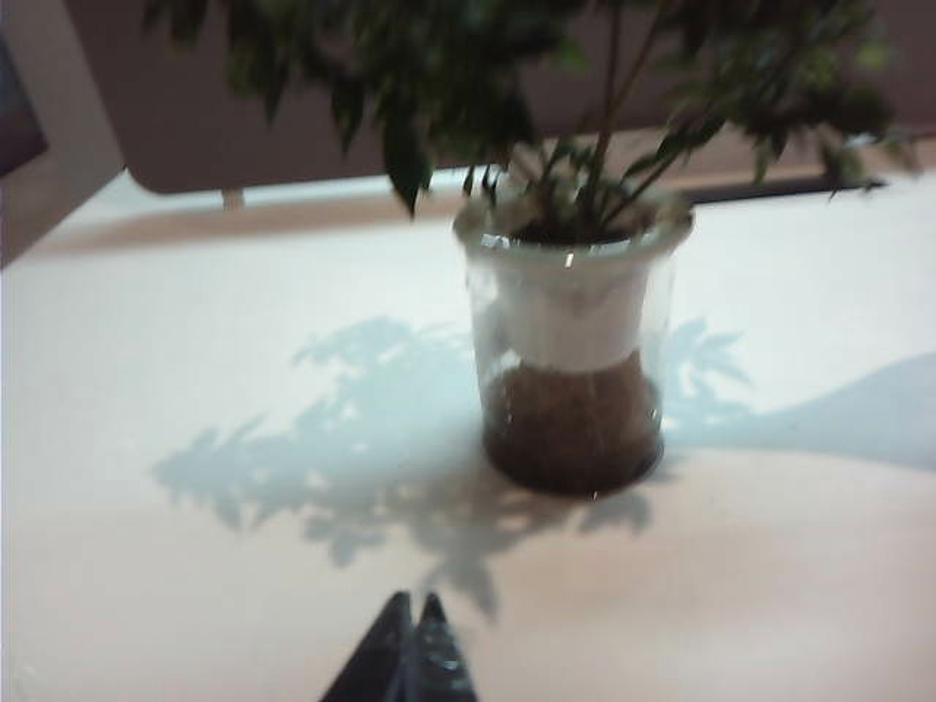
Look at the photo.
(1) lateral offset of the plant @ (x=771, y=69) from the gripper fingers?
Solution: 0.125 m to the right to line up with the plant @ (x=771, y=69).
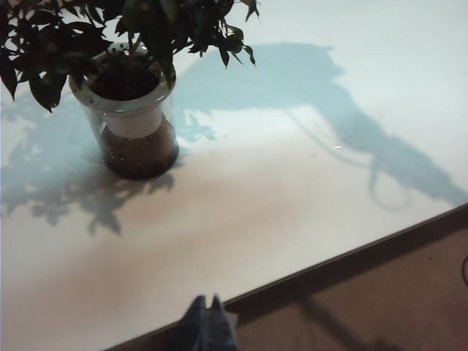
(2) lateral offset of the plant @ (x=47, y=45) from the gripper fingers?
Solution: 0.128 m to the left to line up with the plant @ (x=47, y=45).
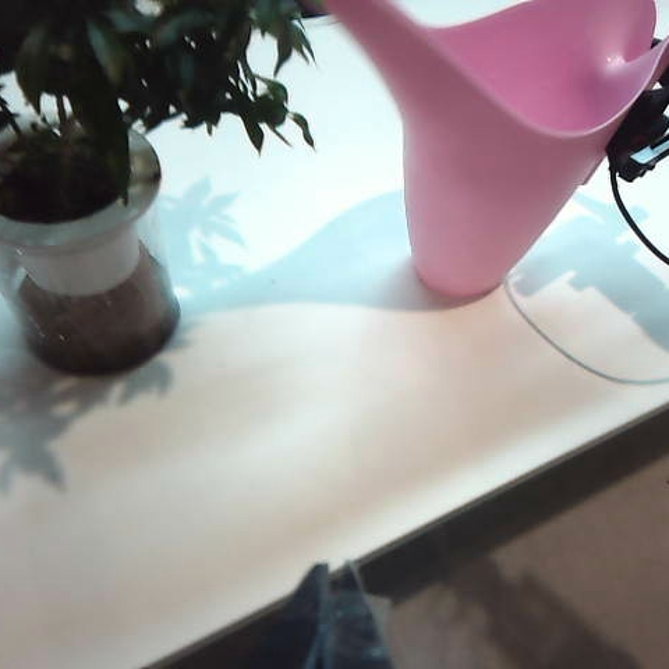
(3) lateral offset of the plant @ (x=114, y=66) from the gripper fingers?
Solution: 0.071 m to the left to line up with the plant @ (x=114, y=66).
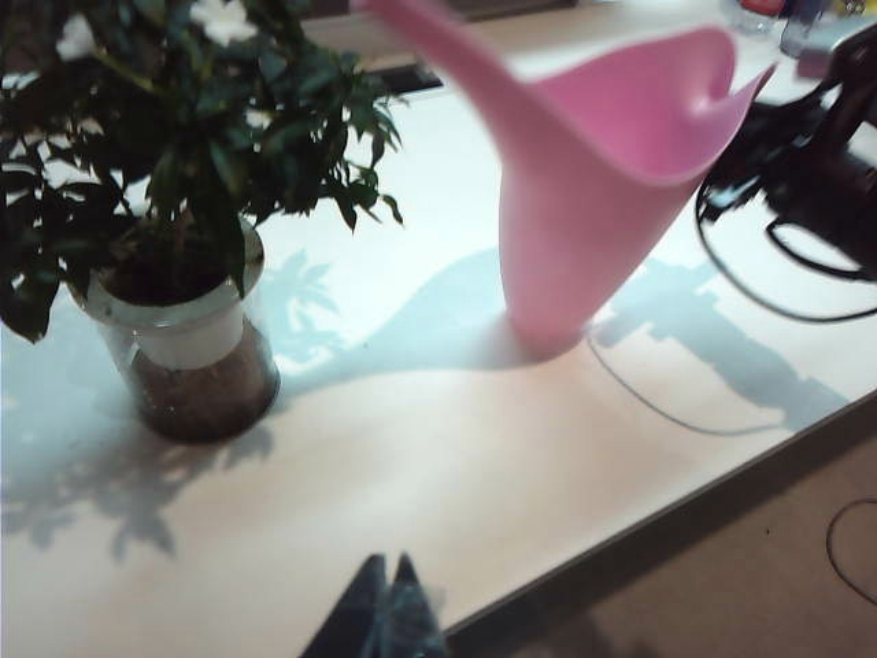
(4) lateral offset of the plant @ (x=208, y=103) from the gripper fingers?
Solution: 0.073 m to the left to line up with the plant @ (x=208, y=103).
